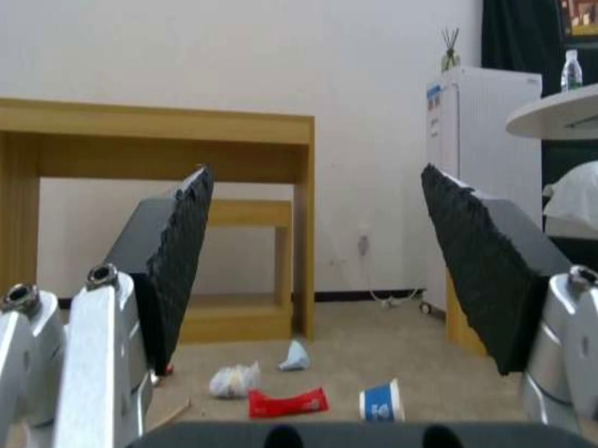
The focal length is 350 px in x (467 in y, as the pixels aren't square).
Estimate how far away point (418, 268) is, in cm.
235.3
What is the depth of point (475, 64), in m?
2.496
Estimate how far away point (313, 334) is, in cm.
156.5
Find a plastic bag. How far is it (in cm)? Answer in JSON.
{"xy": [230, 383], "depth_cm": 106.8}
